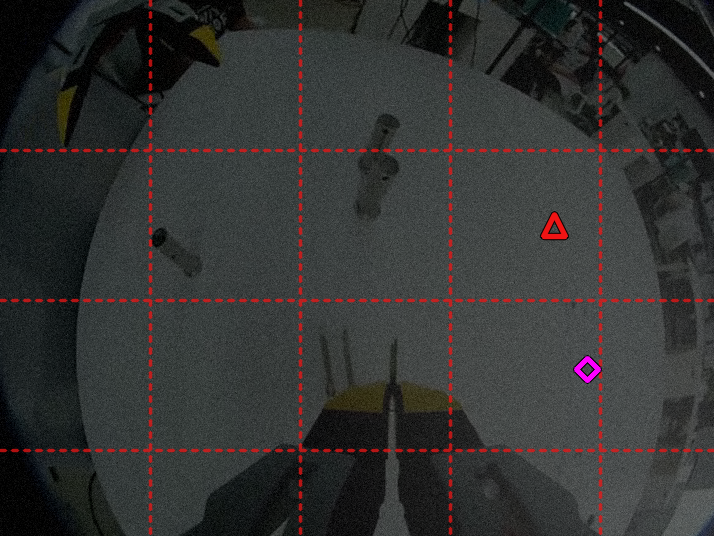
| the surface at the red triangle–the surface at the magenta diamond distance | 21.3 centimetres |
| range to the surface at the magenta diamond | 23.0 centimetres |
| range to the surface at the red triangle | 28.5 centimetres |
